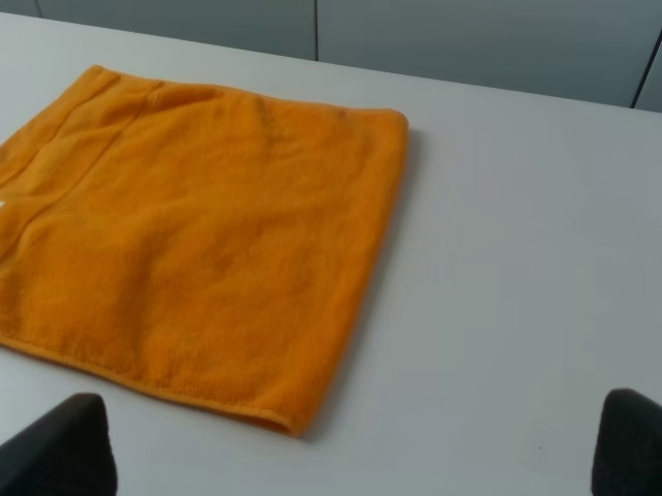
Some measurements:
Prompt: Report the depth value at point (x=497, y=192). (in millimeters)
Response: about 516 mm

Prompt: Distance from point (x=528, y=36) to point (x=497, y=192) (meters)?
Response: about 0.280 m

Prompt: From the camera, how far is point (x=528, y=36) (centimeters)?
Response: about 70.5 cm

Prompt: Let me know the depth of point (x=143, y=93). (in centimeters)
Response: about 56.7 cm

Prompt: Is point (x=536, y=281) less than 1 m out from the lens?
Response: yes

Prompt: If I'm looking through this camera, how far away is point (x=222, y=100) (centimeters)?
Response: about 57.2 cm

